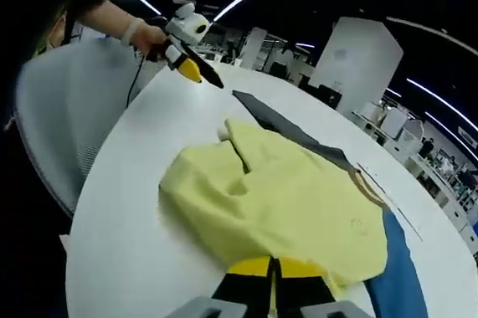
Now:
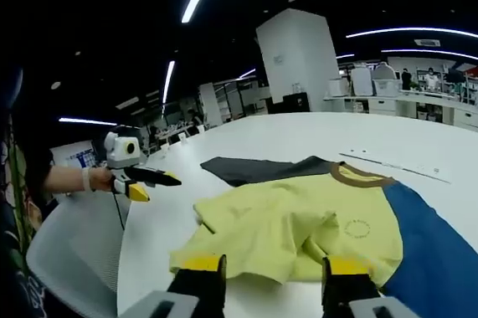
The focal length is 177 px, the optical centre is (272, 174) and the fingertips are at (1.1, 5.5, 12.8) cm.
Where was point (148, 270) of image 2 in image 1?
[145, 154]
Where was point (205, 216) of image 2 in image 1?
[236, 136]
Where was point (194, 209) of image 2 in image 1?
[225, 124]
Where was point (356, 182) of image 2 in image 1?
[365, 192]
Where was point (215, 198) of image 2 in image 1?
[248, 126]
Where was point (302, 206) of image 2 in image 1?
[321, 182]
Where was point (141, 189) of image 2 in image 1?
[197, 69]
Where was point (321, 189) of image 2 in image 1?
[338, 179]
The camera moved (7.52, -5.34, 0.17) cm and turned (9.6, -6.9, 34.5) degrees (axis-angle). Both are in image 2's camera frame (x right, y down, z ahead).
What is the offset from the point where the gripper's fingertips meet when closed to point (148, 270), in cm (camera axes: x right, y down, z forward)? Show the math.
Match in image 1: (145, 154)
Lens distortion: too large to triangulate
Depth ≈ 19.3 cm
Right of the camera ≈ -19.1 cm
Down from the camera ≈ 15.0 cm
Offset = (right, down, depth) − fingertips = (-19.1, 15.0, 19.3) − (1.1, 5.5, 12.8) = (-20.2, 9.5, 6.5) cm
Between the fingers? no
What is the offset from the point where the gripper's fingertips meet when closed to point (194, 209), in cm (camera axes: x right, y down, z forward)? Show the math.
Match in image 1: (225, 124)
Lens distortion: too large to triangulate
Depth ≈ 29.4 cm
Right of the camera ≈ -14.0 cm
Down from the camera ≈ 6.4 cm
Offset = (right, down, depth) − fingertips = (-14.0, 6.4, 29.4) − (1.1, 5.5, 12.8) = (-15.1, 0.9, 16.6) cm
Between the fingers? no
